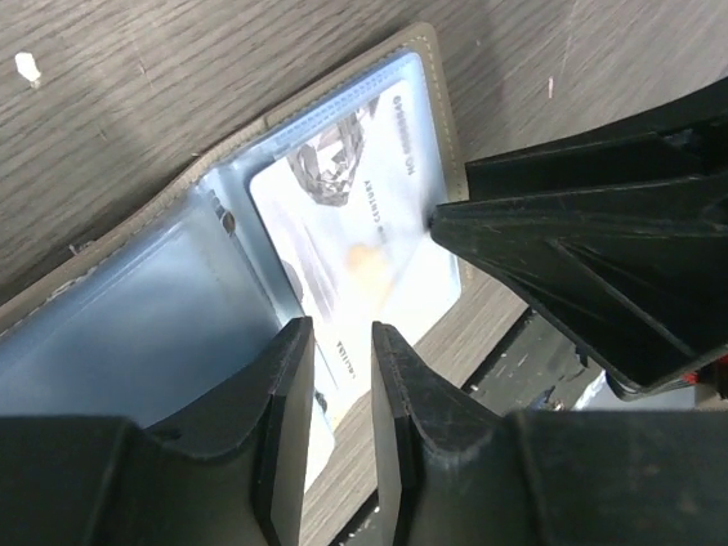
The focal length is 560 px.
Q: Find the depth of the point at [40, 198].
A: 105mm
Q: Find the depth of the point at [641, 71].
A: 275mm
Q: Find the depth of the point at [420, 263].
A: 185mm
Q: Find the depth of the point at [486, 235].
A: 165mm
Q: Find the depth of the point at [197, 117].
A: 122mm
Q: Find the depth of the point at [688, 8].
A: 291mm
